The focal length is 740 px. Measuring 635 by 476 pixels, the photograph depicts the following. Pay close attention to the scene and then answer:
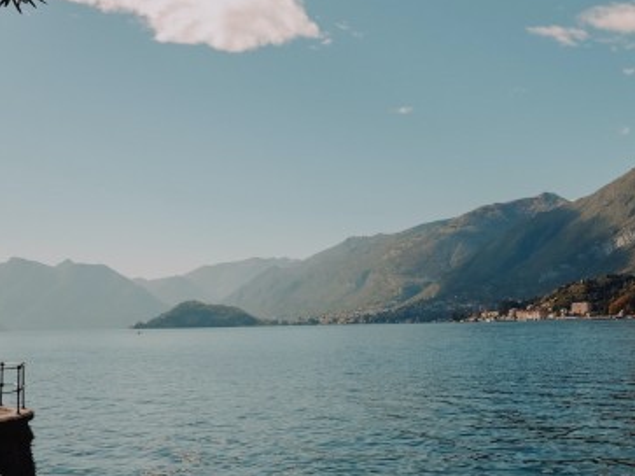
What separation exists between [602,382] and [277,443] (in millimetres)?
37859

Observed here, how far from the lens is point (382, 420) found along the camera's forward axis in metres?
53.3

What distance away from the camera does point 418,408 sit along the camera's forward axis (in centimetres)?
5910

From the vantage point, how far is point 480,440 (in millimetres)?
41809

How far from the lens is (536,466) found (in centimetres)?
3327

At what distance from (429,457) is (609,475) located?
10132 mm

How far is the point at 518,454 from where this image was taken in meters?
36.6

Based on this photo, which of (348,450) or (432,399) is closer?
(348,450)

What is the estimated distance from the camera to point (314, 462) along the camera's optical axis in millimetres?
38983

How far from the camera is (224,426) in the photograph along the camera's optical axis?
57.1 metres

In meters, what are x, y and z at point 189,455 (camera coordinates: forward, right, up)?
(44.64, -7.17, -12.69)

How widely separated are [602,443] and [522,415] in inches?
524

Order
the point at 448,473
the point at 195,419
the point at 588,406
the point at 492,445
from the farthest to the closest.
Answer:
the point at 195,419 → the point at 588,406 → the point at 492,445 → the point at 448,473

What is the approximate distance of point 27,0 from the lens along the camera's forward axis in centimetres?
1891

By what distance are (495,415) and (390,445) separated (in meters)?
12.7

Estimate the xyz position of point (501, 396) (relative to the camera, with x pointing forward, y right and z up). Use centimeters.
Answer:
(6395, 1644, -1419)

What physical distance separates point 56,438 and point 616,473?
40049 mm

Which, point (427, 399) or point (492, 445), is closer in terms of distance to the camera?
point (492, 445)

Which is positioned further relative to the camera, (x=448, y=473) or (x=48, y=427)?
(x=48, y=427)

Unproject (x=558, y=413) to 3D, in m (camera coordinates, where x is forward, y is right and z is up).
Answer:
(50.02, 17.09, -12.50)

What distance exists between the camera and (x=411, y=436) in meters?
45.0

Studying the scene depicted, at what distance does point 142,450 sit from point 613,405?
108 feet

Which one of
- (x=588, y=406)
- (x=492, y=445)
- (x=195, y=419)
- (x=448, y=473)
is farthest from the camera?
(x=195, y=419)
